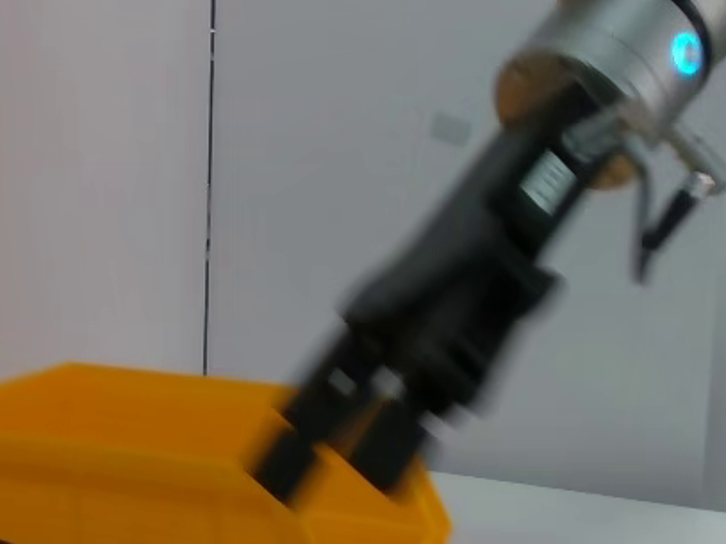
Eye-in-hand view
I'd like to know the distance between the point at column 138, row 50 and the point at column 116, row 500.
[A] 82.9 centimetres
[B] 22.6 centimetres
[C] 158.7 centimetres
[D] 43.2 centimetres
D
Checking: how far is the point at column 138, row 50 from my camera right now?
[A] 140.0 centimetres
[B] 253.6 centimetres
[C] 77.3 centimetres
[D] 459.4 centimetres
C
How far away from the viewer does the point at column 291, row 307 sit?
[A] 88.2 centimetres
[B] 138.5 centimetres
A
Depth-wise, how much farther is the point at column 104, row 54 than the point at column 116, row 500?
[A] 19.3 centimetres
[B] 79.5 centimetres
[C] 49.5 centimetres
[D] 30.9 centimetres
D
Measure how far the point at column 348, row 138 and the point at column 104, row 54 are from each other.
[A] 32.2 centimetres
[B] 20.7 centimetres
B
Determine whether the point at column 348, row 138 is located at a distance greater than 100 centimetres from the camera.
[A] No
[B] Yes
A
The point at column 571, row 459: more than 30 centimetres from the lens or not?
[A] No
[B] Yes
B
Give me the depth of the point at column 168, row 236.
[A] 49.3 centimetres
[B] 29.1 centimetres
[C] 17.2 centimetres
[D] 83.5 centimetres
D
